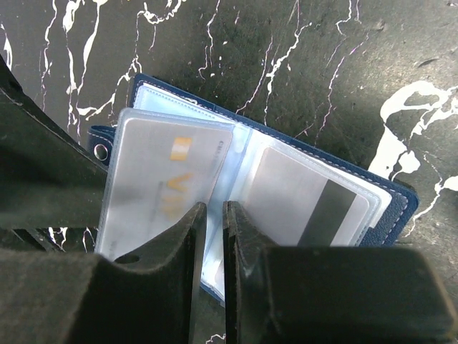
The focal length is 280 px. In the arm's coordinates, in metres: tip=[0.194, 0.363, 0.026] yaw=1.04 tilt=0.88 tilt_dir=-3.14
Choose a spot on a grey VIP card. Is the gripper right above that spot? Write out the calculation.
Grey VIP card: pixel (167, 163)
Spot straight below the gripper: (215, 205)
Gap right in the image ≈ -0.004 m
Gap up in the image ≈ 0.026 m
Image right, in the arm's axes = (cos(yaw), sin(yaw)) = (cos(1.04), sin(1.04)) = (0.506, 0.862)
Image up, in the arm's axes = (-sin(yaw), cos(yaw)) = (-0.862, 0.506)
Move = gap right × image right + gap up × image up = -0.004 × (0.506, 0.862) + 0.026 × (-0.862, 0.506) = (-0.024, 0.010) m
Goal = tip + move = (0.194, 0.363) + (-0.024, 0.010) = (0.170, 0.373) m
Distance to move = √((-0.024)² + 0.010²) = 0.026 m
Lined up (within 0.02 m)? 0.026 ≥ 0.02, so no
